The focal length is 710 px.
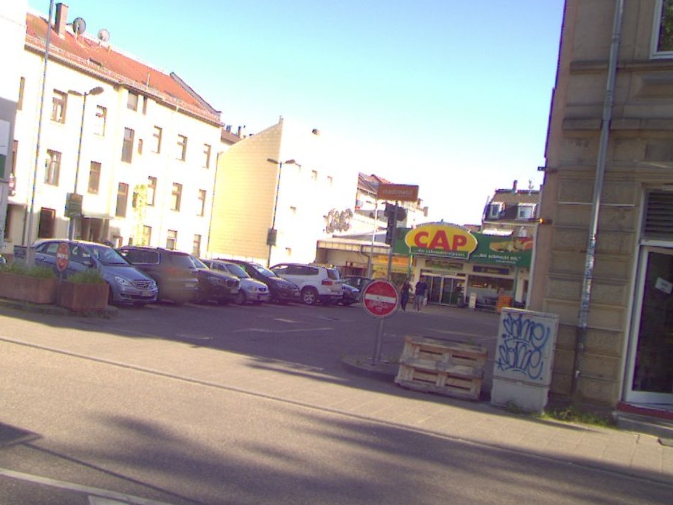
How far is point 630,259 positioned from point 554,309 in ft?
3.97

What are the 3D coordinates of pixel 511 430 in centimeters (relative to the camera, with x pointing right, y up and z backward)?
(225, -223, -946)

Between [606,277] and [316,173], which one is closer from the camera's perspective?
[606,277]

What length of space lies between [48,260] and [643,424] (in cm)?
1533

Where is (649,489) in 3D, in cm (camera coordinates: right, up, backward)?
(315, -232, -752)

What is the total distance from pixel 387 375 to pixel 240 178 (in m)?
44.8

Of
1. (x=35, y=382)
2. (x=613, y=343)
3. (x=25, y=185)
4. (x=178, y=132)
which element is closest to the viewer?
(x=35, y=382)

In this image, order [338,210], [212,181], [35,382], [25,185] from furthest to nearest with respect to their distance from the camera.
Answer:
1. [338,210]
2. [212,181]
3. [25,185]
4. [35,382]

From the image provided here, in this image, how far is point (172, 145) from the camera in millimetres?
51282

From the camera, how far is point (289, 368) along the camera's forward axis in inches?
483

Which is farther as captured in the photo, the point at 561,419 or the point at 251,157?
the point at 251,157

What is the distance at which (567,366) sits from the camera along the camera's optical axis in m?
10.7

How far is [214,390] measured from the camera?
10.1 metres

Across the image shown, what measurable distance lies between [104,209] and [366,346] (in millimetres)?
32511

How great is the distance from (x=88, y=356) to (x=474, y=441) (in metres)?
6.33

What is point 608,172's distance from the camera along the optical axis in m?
10.6

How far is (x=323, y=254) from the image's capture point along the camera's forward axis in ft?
202

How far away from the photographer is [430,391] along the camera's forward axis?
36.5 feet

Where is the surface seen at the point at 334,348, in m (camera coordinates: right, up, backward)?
(-0.09, -2.11, -16.43)

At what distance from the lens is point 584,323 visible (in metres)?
10.5

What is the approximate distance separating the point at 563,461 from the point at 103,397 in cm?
532

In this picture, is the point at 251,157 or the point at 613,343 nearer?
the point at 613,343

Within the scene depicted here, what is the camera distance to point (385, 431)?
858 centimetres
